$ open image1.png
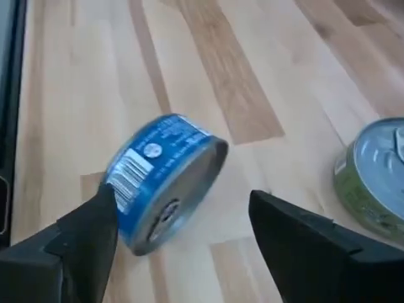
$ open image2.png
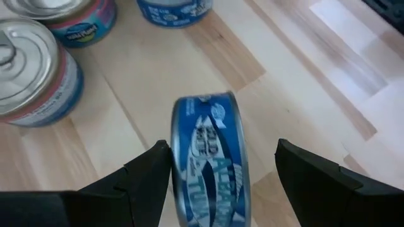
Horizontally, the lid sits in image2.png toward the left.
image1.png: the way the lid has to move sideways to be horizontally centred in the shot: left.
